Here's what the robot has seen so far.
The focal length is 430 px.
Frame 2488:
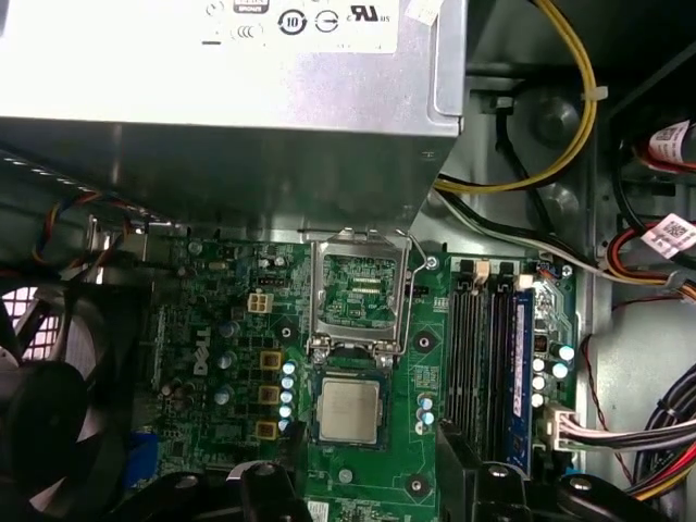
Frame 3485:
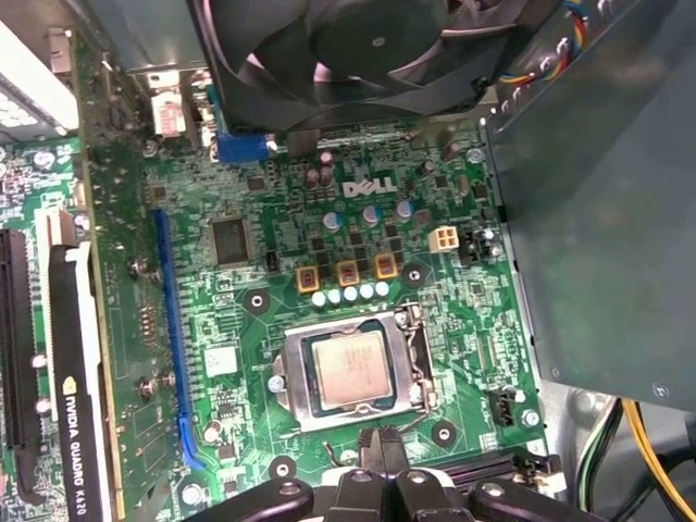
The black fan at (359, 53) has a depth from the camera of 12.0 cm.
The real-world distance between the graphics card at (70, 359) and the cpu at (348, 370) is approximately 10.8 cm.
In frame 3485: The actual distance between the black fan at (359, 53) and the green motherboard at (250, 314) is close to 12.2 cm.
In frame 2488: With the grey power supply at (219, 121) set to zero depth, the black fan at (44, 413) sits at 3.6 cm.
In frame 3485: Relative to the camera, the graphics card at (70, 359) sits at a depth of 11.9 cm.
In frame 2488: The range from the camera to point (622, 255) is 21.0 cm.
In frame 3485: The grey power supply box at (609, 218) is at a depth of 15.7 cm.
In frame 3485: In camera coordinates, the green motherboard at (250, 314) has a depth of 19.6 cm.
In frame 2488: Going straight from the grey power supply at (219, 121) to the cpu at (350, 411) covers 17.0 cm.
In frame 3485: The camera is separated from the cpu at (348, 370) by 19.2 cm.
